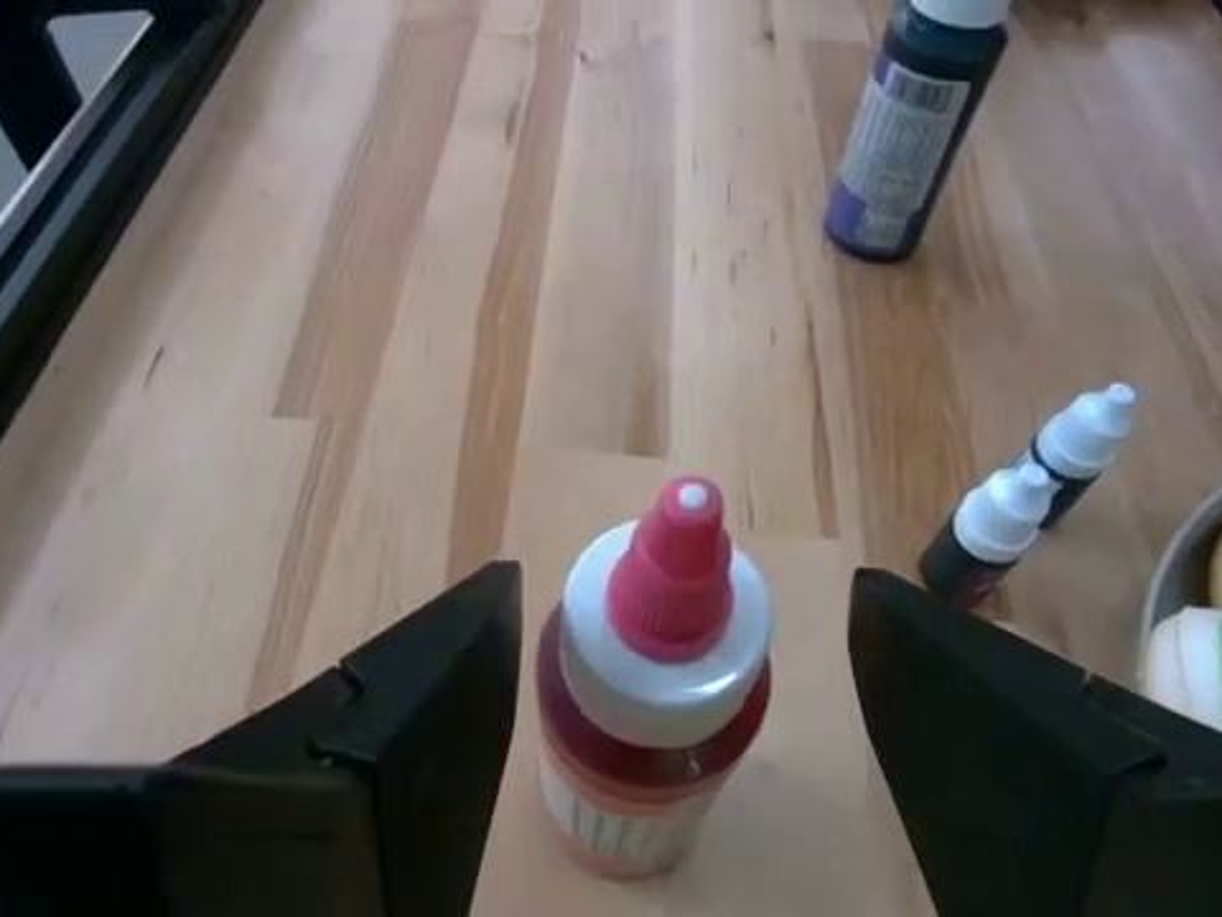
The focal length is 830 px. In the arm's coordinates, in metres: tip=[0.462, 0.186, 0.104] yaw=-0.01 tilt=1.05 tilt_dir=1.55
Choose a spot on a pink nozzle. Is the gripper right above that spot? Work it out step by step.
Pink nozzle: at (673, 587)
Going straight down, the gripper lands at: (704, 609)
Gap right in the image ~ -0.004 m
Gap up in the image ~ -0.004 m
Image right, in the arm's axes = (cos(yaw), sin(yaw)) = (cos(-0.01), sin(-0.01)) = (1.000, -0.010)
Image up, in the arm's axes = (-sin(yaw), cos(yaw)) = (0.010, 1.000)
Move = gap right * image right + gap up * image up = -0.004 * (1.000, -0.010) + (-0.004) * (0.010, 1.000) = (-0.004, -0.004) m
Goal = tip + move = (0.462, 0.186) + (-0.004, -0.004) = (0.458, 0.182) m
Distance to move = sqrt((-0.004)**2 + (-0.004)**2) = 0.006 m
Lined up (within 0.02 m)? 0.006 < 0.02, so yes
